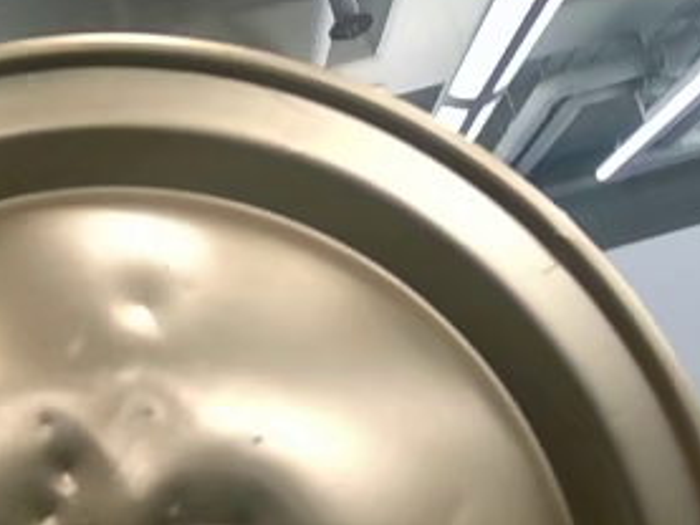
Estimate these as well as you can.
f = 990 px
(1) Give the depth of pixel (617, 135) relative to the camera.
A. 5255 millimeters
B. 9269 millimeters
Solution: A
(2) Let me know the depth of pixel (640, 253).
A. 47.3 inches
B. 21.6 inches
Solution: B
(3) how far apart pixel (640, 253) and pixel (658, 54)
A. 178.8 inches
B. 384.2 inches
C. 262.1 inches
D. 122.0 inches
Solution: A
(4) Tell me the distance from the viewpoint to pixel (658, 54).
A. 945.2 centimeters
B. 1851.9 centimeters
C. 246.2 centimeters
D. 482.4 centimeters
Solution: D
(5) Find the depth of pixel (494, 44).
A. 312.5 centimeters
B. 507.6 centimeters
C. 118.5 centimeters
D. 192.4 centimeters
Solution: A
